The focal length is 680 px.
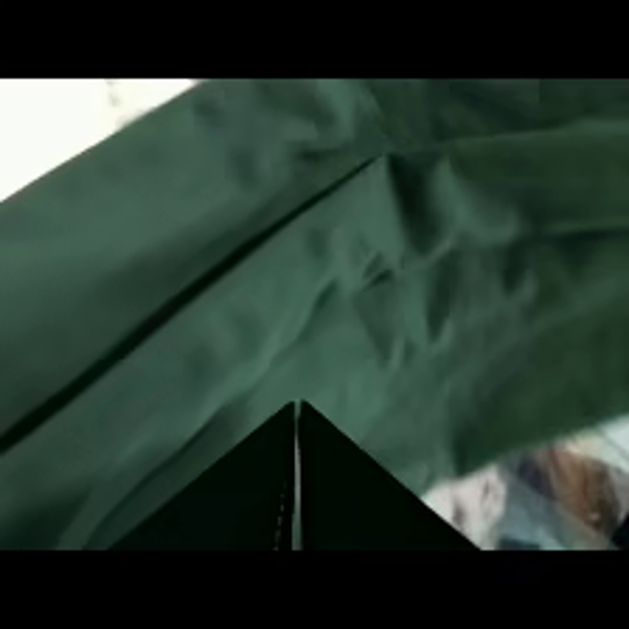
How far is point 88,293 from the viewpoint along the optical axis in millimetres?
201

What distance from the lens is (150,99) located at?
20.9 centimetres

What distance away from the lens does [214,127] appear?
220 mm

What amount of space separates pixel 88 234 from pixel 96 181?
0.016 meters

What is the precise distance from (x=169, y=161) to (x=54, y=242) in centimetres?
4.5

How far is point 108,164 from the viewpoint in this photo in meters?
0.201

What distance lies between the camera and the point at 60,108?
19.4cm

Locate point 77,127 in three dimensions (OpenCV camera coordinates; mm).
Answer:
(-63, -57, 197)

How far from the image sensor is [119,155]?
0.203 meters

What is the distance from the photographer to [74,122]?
0.196 meters

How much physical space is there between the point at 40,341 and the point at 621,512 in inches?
14.16

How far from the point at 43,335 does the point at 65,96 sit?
69 mm

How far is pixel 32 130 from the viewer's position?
190mm

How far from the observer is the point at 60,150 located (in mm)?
195

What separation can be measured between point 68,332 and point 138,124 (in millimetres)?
66

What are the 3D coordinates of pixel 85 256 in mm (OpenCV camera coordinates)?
(-61, -20, 199)

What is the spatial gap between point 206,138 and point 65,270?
0.063 meters

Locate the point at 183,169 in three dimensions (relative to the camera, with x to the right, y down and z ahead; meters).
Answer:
(-0.035, -0.049, 0.215)
